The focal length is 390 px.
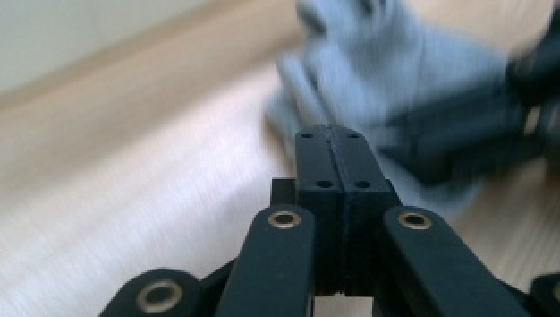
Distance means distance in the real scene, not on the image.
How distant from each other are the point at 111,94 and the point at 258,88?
0.186 ft

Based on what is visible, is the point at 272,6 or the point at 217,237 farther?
the point at 272,6

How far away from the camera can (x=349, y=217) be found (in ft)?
0.233

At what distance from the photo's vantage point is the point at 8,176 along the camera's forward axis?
0.125m

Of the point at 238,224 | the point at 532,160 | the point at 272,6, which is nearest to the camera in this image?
the point at 532,160

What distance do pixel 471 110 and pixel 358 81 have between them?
38mm

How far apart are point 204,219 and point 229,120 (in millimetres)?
41

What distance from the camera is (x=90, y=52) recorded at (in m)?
0.145

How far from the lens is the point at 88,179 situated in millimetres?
127

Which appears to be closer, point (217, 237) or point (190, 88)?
point (217, 237)

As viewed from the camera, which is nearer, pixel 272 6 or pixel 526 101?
pixel 526 101

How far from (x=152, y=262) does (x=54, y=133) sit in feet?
0.197

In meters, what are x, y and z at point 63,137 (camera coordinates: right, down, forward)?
(-0.075, -0.008, 0.135)

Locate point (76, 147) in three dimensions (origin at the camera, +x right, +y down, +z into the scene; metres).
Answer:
(-0.070, -0.004, 0.133)

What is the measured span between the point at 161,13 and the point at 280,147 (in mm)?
74

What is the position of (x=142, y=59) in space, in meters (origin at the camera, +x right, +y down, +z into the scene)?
(-0.057, -0.041, 0.160)

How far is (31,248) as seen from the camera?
4.48 inches

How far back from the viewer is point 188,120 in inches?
5.74

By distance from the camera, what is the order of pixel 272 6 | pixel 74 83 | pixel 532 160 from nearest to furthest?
pixel 532 160 → pixel 74 83 → pixel 272 6

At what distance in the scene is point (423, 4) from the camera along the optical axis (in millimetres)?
210

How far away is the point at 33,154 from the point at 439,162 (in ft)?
0.419

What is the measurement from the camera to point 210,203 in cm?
12.9

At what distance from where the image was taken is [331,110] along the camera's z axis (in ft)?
0.378
